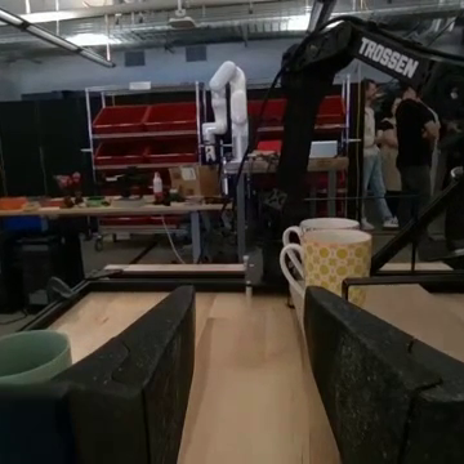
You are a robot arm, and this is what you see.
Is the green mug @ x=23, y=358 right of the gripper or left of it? Left
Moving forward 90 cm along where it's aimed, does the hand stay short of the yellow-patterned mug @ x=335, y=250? Nope
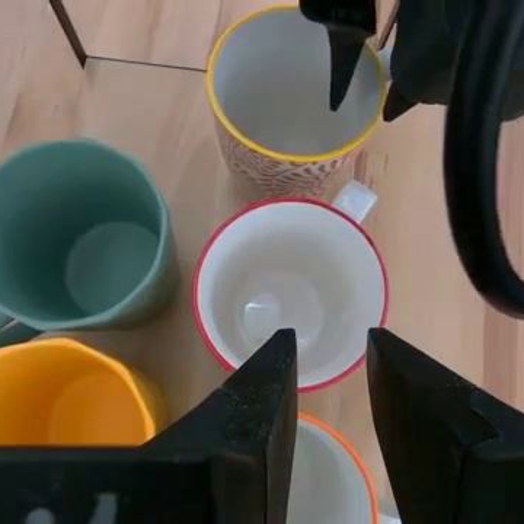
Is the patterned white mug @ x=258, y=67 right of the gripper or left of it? Left
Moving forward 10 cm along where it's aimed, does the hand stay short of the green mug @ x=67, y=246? Yep
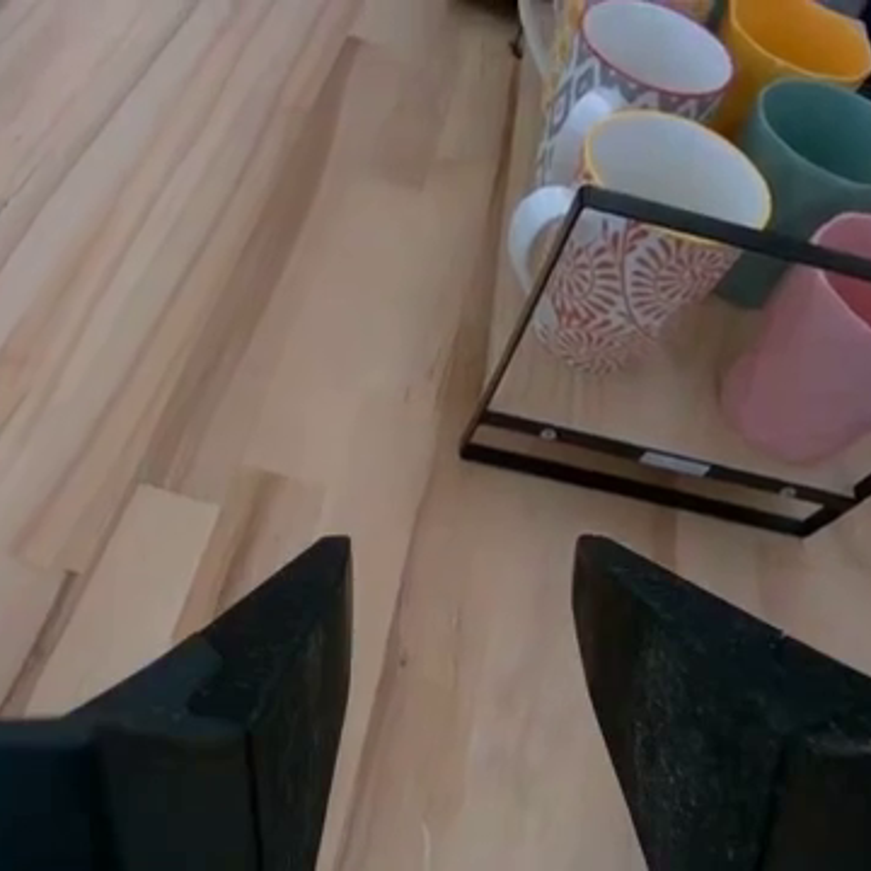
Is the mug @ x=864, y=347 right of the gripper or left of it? Right
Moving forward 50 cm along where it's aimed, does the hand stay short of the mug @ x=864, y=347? Nope
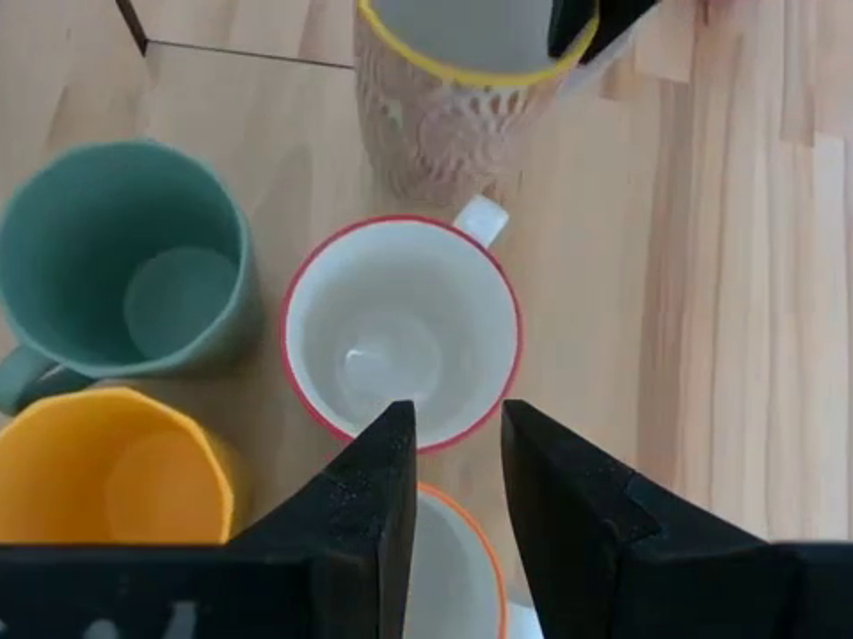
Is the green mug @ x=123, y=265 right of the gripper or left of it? Left
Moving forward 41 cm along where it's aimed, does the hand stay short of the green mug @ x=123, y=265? Nope
